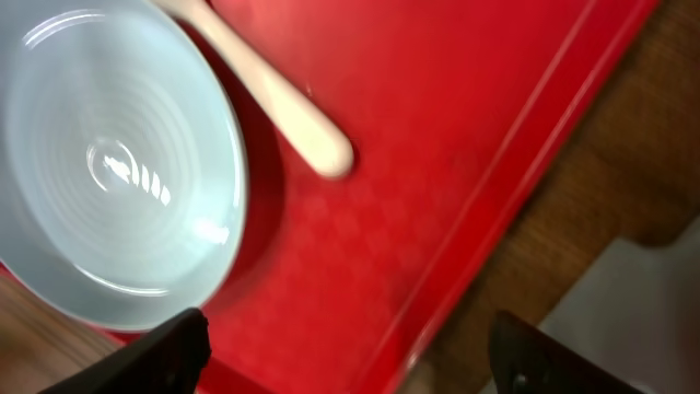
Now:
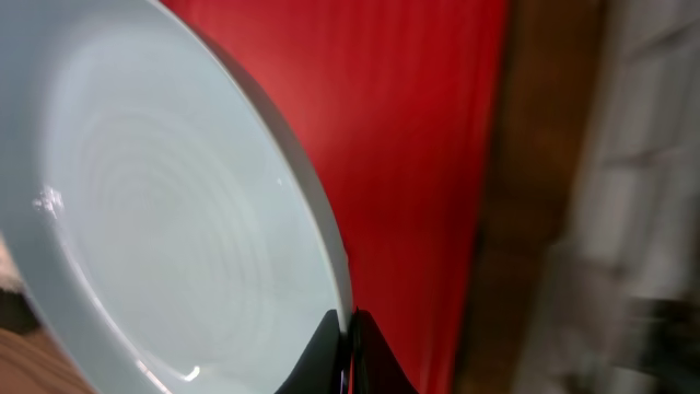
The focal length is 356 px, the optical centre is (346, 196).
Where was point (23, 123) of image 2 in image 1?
out of view
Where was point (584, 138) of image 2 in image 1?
out of view
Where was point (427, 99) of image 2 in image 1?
out of view
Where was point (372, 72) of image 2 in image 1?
out of view
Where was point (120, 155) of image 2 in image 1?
out of view
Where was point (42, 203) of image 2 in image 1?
out of view
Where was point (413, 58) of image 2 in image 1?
out of view
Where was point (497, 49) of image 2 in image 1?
out of view
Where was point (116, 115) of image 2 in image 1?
out of view
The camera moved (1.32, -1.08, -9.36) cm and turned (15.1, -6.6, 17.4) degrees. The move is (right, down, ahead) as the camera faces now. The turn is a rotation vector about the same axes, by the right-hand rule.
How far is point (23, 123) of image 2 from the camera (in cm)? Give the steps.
In image 1: out of view, so can't triangulate
Depth ~ 14.6 cm
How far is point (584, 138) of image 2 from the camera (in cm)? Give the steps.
In image 1: out of view, so can't triangulate
Depth ~ 22.2 cm
